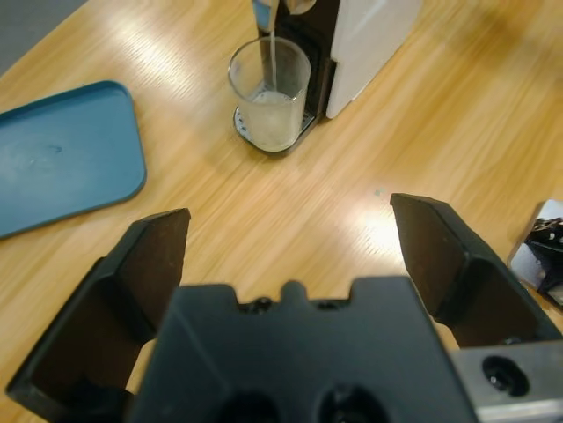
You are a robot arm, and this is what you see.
Query: Estimate the camera's range to point x=419, y=159. A rough figure will do.
Result: Close to 334 millimetres.
Query: Estimate the camera's range to point x=287, y=393. A rough figure will do.
Result: Close to 40 millimetres.
Query: Estimate the camera's range to point x=320, y=28. A rough figure will do.
Result: Close to 212 millimetres.
Query: Estimate the camera's range to point x=471, y=271. A rough figure will do.
Result: Close to 74 millimetres.
